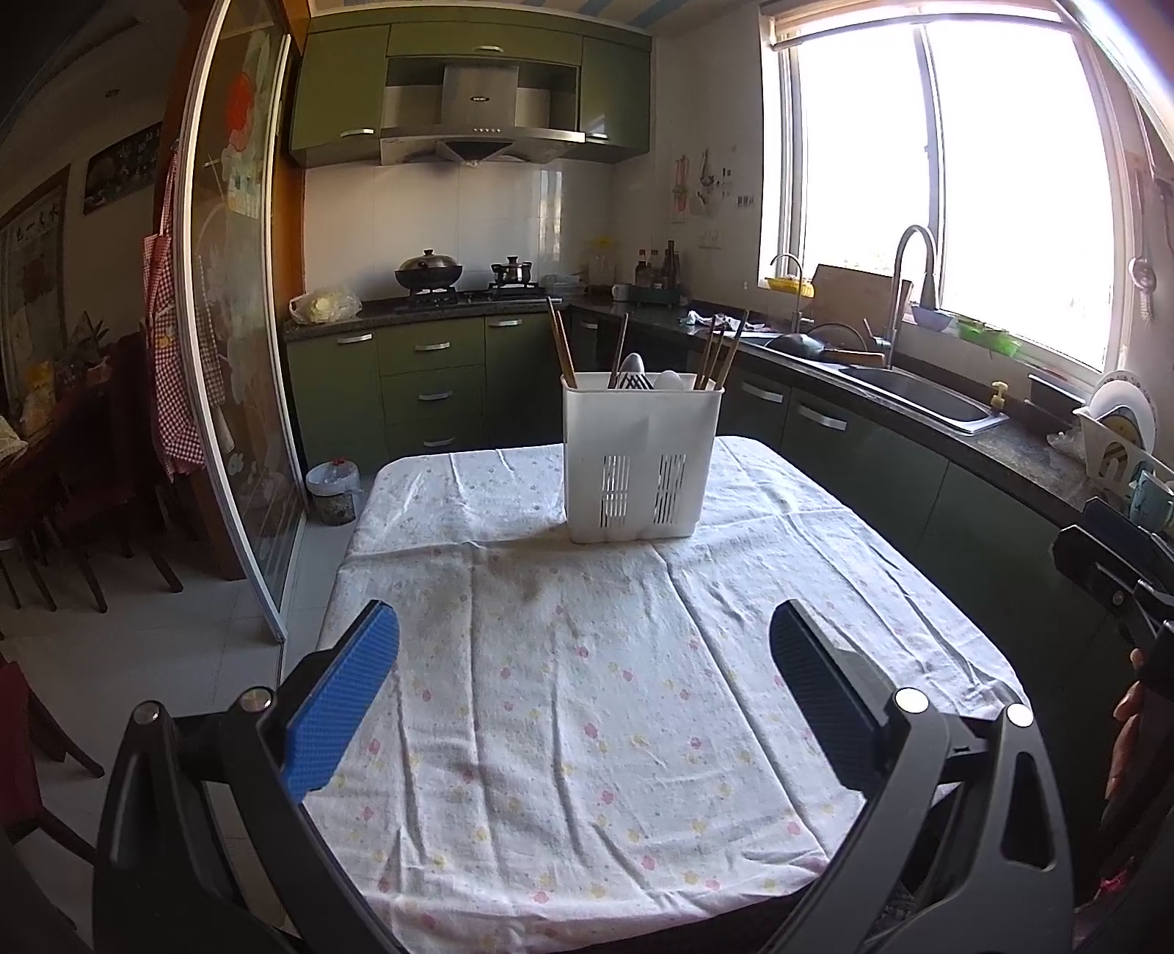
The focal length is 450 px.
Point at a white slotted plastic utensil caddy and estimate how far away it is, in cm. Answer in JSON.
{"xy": [637, 452], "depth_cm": 40.3}
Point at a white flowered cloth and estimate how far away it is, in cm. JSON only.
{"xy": [585, 753], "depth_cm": 24.2}
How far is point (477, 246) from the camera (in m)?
2.122
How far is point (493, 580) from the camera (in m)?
0.390
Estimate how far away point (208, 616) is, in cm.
111.5
